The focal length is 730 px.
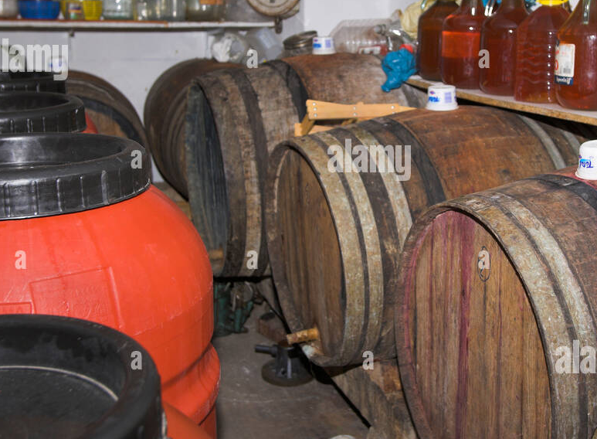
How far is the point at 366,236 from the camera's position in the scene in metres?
2.22

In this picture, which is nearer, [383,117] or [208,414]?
[208,414]

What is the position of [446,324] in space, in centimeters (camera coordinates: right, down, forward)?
(39, 27, 190)

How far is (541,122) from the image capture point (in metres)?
2.41

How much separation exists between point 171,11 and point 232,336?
236cm

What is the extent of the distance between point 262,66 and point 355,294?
1.56 metres

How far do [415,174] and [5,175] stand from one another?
52.7 inches

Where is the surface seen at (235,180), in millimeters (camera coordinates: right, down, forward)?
(-257, -164, 3100)

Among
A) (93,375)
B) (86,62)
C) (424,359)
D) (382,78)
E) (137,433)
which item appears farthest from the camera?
(86,62)

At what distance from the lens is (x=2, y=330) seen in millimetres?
860

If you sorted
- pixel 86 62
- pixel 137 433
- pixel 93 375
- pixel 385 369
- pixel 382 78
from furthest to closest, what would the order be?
pixel 86 62
pixel 382 78
pixel 385 369
pixel 93 375
pixel 137 433

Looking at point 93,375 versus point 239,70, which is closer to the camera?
point 93,375

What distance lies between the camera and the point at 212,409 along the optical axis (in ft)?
4.80

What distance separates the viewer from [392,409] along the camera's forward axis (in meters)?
2.44

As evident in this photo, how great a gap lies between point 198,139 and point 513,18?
1786mm

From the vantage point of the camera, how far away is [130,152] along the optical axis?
1.36 meters

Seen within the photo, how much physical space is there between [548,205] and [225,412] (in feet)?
6.58

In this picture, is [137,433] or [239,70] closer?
[137,433]

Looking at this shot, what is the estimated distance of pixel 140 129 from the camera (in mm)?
4515

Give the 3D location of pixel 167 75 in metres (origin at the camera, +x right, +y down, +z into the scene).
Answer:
(-0.88, -0.98, 5.05)

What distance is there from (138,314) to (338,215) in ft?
3.56

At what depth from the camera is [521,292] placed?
161 cm

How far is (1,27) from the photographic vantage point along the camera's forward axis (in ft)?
15.8
